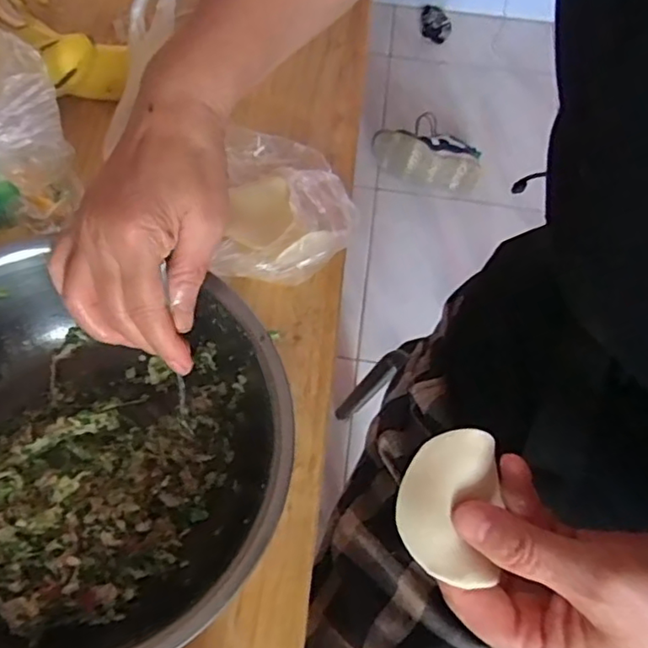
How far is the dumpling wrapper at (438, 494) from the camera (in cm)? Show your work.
Edges: (461, 428), (455, 588)
Real size across the view ≈ 6.8 cm
Size in pixels = √((461 - 455)² + (588 - 428)²) = 160 px
Focal length ≈ 600 px
Depth = focal length · real size / size in pixels = 600 · 6.8 / 160 = 25.5 cm
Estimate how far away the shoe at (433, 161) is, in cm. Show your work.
Edges: (372, 146), (480, 169)
Real size across the view ≈ 23.3 cm
Size in pixels = √((480 - 372)² + (169 - 146)²) = 110 px
Depth = focal length · real size / size in pixels = 600 · 23.3 / 110 = 127.1 cm
